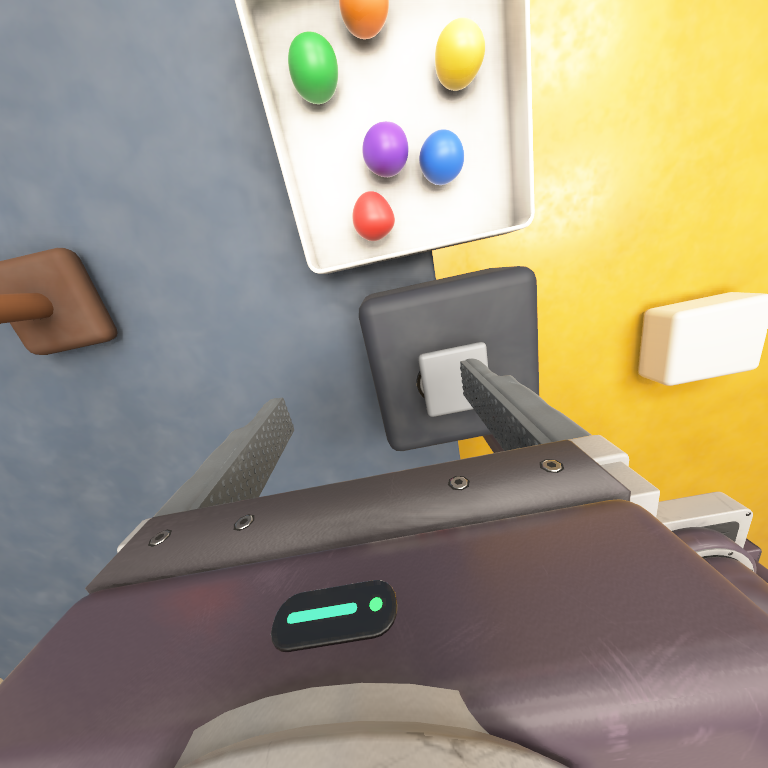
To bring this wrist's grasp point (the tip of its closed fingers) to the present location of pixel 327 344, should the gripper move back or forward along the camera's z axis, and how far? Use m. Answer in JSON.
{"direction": "forward", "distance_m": 0.172}

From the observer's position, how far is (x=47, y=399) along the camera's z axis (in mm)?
373

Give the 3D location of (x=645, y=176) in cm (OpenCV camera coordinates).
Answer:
(93.9, -74.5, 105.6)

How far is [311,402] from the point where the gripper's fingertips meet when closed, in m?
0.217

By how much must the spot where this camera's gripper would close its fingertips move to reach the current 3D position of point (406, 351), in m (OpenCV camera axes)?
(0.026, -0.037, 0.080)

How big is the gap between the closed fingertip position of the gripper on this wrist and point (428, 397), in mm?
95

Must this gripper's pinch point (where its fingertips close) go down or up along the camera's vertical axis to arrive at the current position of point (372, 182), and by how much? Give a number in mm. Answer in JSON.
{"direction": "up", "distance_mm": 211}

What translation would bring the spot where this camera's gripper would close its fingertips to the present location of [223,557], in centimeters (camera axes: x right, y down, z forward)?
(-2.7, 2.8, -12.5)

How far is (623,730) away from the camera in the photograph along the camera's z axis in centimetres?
3.1

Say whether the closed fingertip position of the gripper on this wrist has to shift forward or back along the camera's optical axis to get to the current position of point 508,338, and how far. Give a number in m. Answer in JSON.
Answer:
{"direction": "forward", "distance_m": 0.078}

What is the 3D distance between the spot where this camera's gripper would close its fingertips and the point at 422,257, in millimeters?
211

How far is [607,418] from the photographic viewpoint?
1393 millimetres

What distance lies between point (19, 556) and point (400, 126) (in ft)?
2.635

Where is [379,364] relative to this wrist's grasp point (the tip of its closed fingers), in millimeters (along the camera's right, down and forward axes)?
(2, -26, 85)

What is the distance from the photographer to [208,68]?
26.7 cm

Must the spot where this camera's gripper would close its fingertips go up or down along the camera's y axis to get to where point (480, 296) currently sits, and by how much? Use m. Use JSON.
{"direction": "up", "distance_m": 0.082}

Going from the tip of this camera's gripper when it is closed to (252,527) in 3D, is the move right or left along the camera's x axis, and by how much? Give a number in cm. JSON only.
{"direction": "left", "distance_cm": 2.4}

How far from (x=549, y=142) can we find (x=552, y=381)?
0.896 meters

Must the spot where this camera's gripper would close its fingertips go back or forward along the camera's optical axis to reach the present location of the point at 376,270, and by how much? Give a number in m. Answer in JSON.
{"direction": "forward", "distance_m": 0.145}

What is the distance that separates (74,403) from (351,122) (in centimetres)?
46.6
